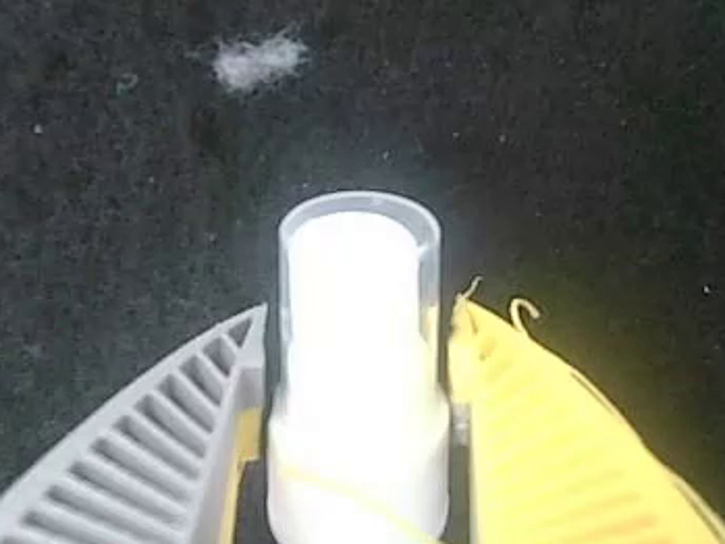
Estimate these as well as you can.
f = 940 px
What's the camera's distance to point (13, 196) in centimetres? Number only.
14.0
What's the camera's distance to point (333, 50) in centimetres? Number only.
13.6
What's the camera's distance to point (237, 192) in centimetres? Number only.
14.0
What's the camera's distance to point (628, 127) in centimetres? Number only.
13.8
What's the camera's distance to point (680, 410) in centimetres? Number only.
14.5
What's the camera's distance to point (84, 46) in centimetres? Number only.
13.6
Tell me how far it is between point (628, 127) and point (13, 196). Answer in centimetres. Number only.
9.1
